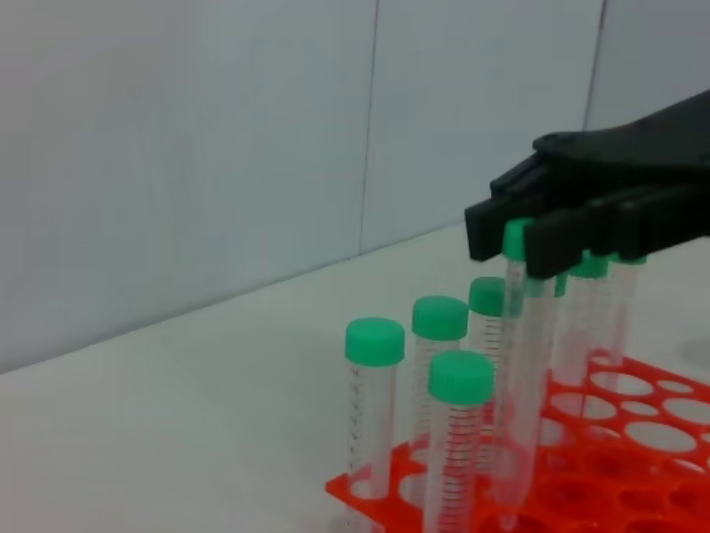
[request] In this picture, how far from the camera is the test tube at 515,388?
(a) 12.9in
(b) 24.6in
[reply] a
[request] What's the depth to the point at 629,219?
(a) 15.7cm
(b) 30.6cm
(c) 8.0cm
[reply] b
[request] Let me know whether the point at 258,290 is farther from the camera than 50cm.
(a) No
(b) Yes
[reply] b
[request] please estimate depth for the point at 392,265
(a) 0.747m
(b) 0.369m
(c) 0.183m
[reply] a
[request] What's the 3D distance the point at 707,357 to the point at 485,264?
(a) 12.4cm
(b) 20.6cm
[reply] b
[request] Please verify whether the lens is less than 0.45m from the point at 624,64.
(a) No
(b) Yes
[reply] a
